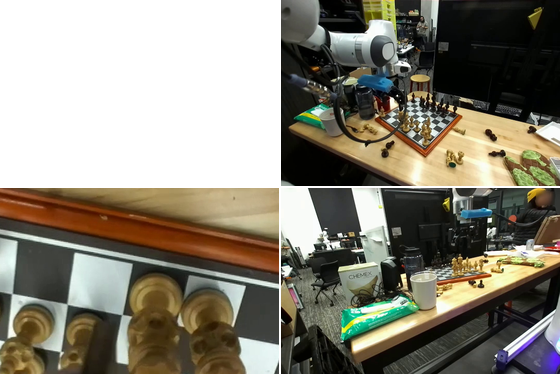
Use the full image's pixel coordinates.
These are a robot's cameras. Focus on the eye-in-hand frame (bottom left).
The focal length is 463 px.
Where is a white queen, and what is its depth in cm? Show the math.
Pixel: (222, 353)
Endpoints: (191, 357), (240, 346)
Span in pixels = sqrt((240 - 191)**2 + (357 - 346)**2) = 50 px
True span ~ 2.9 cm
Distance = focal length * true span / span in pixels = 463 * 2.9 / 50 = 26.9 cm
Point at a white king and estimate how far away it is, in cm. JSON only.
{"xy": [154, 340], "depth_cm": 24.7}
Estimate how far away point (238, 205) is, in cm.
31.6
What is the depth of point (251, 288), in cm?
31.7
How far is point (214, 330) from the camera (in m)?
0.268
